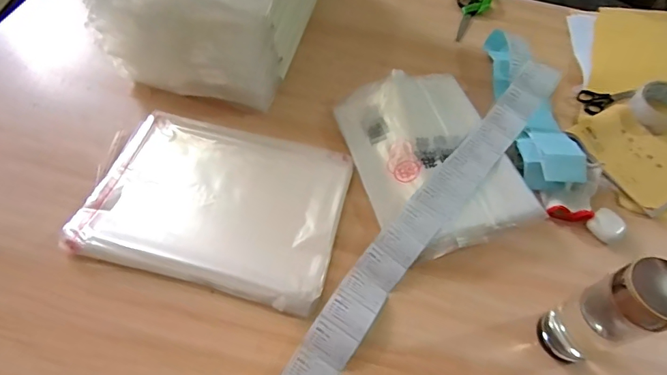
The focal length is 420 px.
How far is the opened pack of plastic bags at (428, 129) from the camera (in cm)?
66.4
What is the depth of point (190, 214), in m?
0.603
